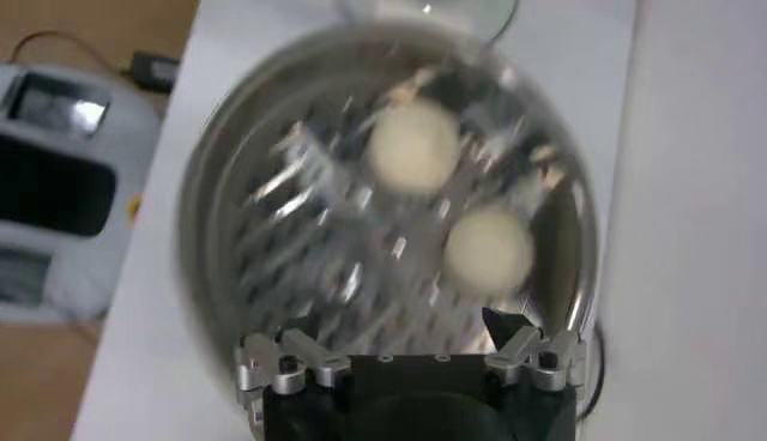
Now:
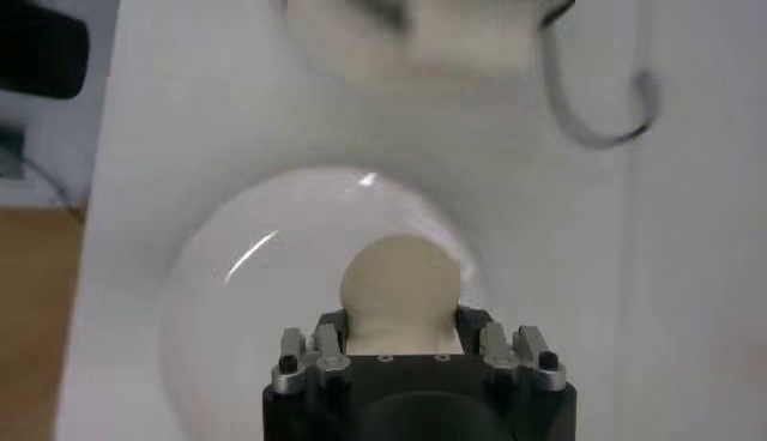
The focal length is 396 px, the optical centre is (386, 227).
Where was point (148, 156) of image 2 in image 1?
[121, 422]
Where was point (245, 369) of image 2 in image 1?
out of view
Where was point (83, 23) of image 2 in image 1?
[114, 170]
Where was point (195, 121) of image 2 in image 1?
[168, 389]
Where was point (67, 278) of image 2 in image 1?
[70, 377]
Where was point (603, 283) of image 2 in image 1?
out of view
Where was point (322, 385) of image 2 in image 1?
on the gripper
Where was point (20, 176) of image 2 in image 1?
[39, 301]
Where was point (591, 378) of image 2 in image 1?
out of view
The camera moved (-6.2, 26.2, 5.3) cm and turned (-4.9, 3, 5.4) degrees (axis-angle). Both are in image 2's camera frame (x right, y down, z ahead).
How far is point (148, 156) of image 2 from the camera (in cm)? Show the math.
Same point in image 1: (121, 422)
Lens distortion: small
With the camera's turn undone = (121, 422) rotated by (4.9, -3, -5.4) degrees = (120, 412)
Parallax in y = 412 - 156 = 256 px
Pixels from centre = 412 - 227 = 185 px
Depth = (focal length * move down - pixels from centre * move ahead) / parallax = (396 * 26.2 - 185 * 5.3) / 256 = (10375.2 - 980.5) / 256 = 9394.7 / 256 = 36.7 cm
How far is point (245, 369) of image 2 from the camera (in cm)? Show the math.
Same point in image 1: out of view, so can't triangulate
Depth ≈ 37.3 cm
